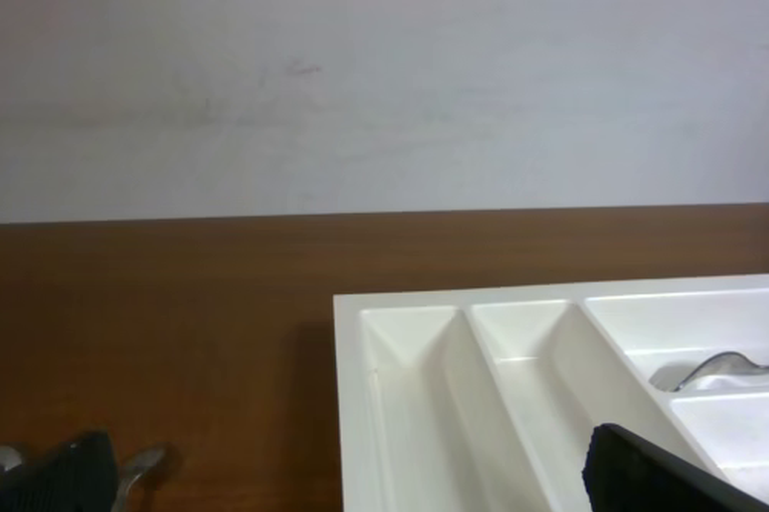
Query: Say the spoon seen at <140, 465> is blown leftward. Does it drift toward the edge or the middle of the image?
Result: the edge
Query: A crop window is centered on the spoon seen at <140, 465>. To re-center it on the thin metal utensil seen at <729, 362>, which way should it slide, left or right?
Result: right
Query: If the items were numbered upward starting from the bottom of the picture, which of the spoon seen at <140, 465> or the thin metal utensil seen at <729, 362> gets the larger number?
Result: the thin metal utensil
